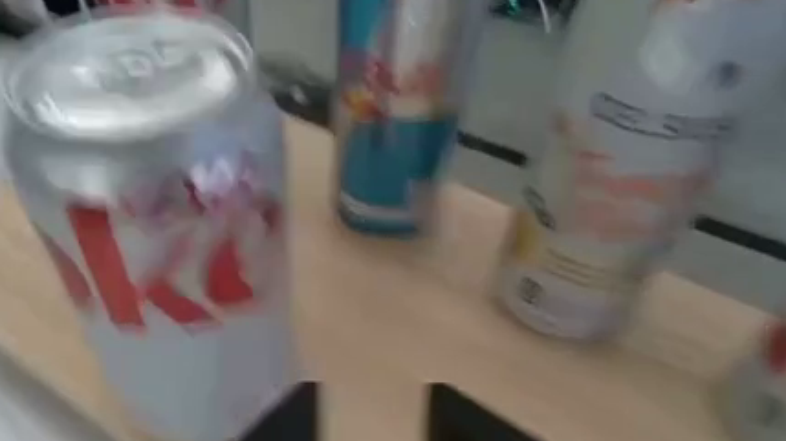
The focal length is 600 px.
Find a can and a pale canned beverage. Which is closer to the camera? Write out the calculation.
Can: pixel (411, 13), depth ≈ 19.3 cm
Pale canned beverage: pixel (147, 121), depth ≈ 12.5 cm
Depths: 12.5 < 19.3
Closer to the camera: pale canned beverage
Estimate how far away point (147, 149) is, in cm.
12.5
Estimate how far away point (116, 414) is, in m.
0.218
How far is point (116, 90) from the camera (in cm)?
13.2
